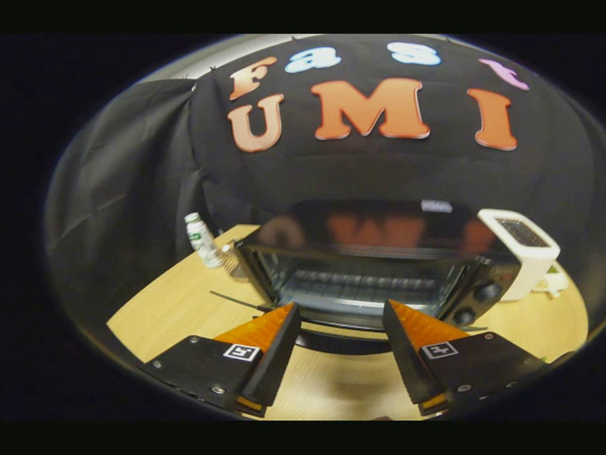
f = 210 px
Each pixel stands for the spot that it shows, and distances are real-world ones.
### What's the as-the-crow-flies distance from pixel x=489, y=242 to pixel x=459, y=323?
5.8 in

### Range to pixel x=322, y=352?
10.5 in

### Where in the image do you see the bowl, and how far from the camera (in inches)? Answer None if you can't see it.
None

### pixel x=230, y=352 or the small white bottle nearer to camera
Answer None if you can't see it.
Pixel x=230, y=352

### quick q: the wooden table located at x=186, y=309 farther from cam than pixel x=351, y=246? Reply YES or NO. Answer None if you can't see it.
YES

